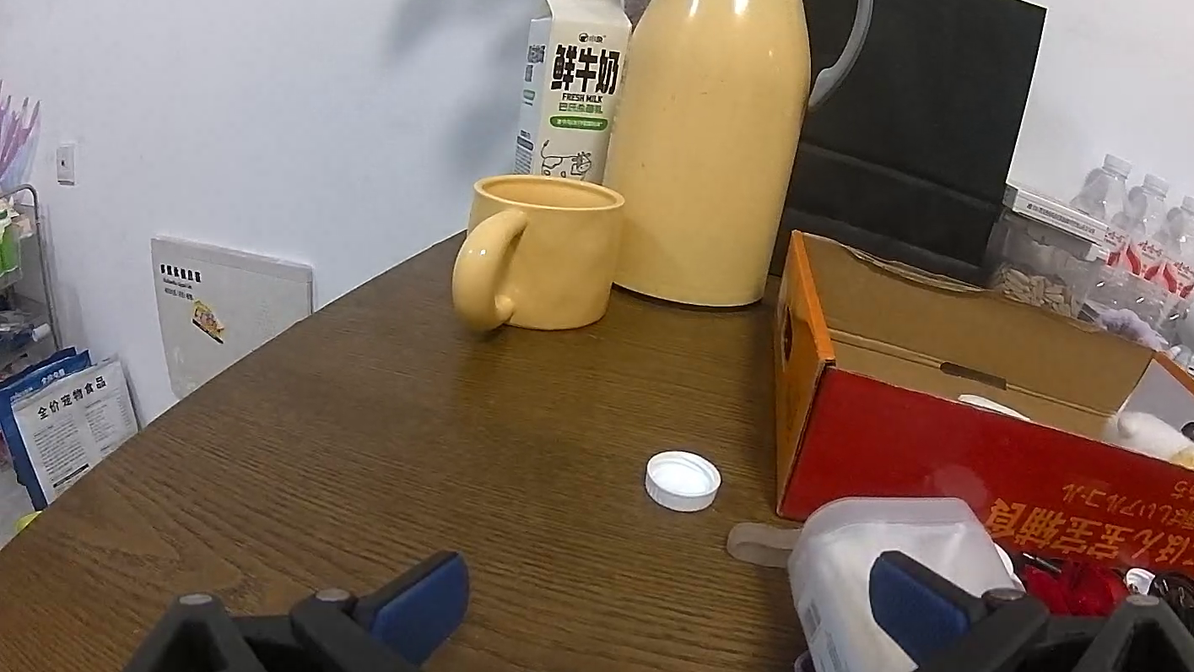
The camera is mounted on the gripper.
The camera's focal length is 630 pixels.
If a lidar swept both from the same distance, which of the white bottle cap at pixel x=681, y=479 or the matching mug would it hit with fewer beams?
the white bottle cap

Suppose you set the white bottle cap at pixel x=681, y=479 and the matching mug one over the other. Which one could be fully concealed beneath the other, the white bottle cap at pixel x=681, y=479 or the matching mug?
the white bottle cap

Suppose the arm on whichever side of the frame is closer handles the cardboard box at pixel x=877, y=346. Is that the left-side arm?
no

